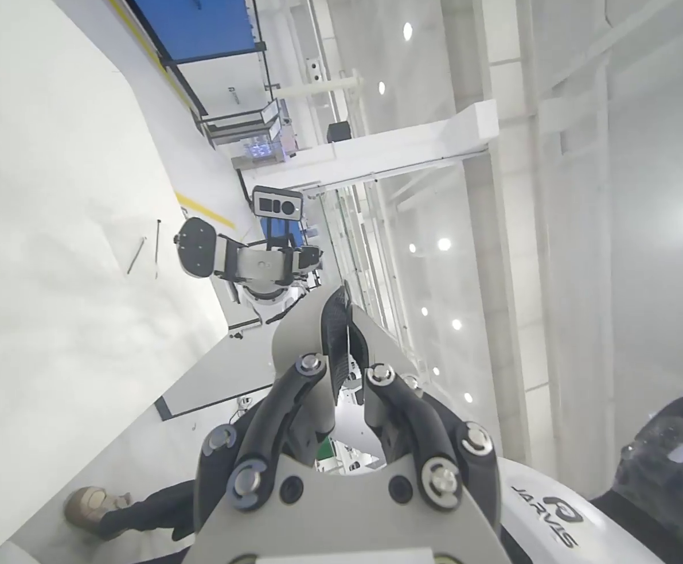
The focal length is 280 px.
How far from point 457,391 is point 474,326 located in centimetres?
155.8

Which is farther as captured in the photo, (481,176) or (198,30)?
(481,176)

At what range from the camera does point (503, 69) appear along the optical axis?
112.03 inches

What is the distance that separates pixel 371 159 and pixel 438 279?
2.194m

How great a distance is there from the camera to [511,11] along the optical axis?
9.210 ft

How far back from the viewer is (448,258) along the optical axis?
4123 mm

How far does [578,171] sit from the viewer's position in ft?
8.443

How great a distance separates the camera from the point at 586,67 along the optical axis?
93.29 inches

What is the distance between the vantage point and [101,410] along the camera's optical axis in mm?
262

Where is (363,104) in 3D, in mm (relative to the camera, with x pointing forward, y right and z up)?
(5060, 419, 3237)

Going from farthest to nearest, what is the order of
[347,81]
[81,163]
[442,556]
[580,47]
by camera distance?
[347,81] > [580,47] > [81,163] > [442,556]

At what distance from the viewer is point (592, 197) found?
2489mm

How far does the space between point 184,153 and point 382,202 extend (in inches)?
152.46

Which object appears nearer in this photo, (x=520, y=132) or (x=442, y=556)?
(x=442, y=556)

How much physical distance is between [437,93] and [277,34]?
9.114 feet

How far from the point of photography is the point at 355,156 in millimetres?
3651

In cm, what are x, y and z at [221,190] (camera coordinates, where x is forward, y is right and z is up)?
(296.0, -131.1, 98.7)

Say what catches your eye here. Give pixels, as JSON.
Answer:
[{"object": "zip tie", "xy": [349, 347]}]
